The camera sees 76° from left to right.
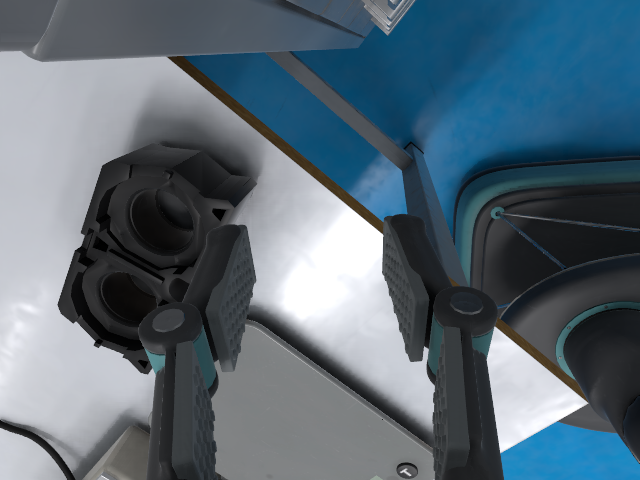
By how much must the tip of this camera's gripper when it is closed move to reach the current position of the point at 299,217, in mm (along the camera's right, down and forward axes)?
(-13, -26, 146)

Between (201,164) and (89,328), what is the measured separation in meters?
0.142

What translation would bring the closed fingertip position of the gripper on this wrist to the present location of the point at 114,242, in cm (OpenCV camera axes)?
(-12.7, -0.9, 11.8)

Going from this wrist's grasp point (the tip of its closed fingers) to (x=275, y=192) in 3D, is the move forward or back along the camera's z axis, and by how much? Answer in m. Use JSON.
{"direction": "forward", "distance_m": 0.141}

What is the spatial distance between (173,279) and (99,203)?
6.2 cm

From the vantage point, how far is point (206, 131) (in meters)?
0.265

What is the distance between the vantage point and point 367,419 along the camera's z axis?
32.9 cm

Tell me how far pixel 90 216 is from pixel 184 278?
6.5 cm

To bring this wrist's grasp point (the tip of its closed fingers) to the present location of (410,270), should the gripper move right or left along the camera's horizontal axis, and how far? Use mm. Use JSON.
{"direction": "right", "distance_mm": 26}

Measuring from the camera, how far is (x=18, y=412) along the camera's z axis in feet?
1.379

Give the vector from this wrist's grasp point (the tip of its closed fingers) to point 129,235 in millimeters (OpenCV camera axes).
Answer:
(-118, -13, 118)

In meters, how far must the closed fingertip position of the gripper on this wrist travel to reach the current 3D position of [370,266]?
0.158

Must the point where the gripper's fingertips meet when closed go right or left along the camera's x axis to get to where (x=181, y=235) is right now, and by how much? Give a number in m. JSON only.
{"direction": "left", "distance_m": 0.094}

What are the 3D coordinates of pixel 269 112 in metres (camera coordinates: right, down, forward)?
(-0.124, -0.314, 1.008)

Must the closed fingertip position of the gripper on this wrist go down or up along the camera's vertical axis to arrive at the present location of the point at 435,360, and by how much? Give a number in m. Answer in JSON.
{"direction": "down", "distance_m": 0.021}

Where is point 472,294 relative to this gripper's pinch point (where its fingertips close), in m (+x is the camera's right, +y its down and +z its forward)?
(0.039, 0.003, -0.034)

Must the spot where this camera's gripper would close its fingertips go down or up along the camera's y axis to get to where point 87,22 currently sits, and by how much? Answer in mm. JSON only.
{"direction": "up", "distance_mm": 46}

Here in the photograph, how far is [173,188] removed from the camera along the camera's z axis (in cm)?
23.6

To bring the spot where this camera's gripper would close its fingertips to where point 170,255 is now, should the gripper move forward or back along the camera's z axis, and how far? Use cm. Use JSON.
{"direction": "forward", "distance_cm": 12.1}

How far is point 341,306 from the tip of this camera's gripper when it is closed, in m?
0.177
